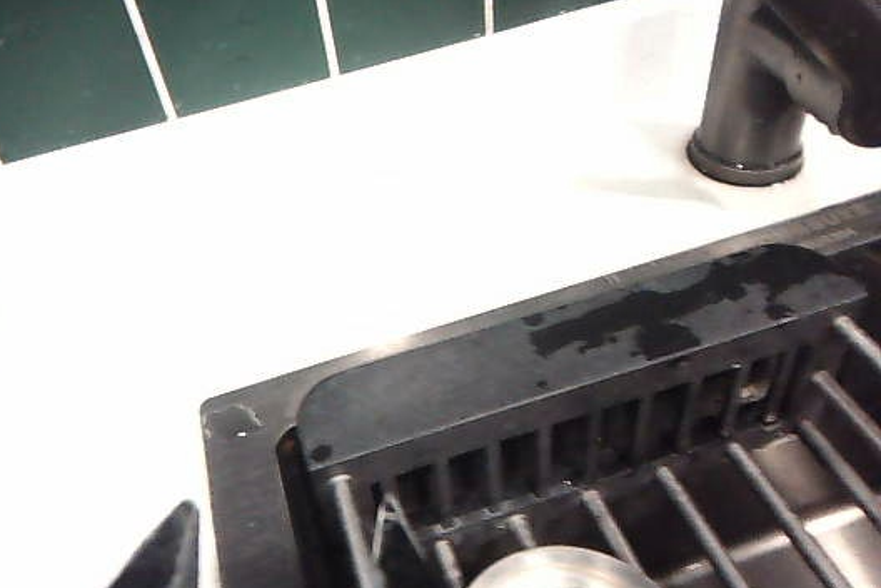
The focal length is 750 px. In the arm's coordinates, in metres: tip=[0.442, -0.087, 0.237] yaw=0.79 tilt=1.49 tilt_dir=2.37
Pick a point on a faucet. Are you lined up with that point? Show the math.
Faucet: pixel (811, 22)
Going straight down, the gripper lands: below the image
Offset right in the image ≈ 0.140 m
Offset up in the image ≈ 0.163 m
Image right, in the arm's axes = (cos(yaw), sin(yaw)) = (cos(0.79), sin(0.79)) = (0.704, 0.710)
Image up, in the arm's axes = (-sin(yaw), cos(yaw)) = (-0.710, 0.704)
Move = offset right * image right + offset up * image up = 0.140 * (0.704, 0.710) + 0.163 * (-0.710, 0.704) = (-0.017, 0.214) m
Target = tip + move = (0.442, -0.087) + (-0.017, 0.214) = (0.425, 0.127) m
Distance to move = sqrt((-0.017)^2 + 0.214^2) = 0.215 m
Lined up (within 0.02 m)? 0.215 >= 0.02, so no
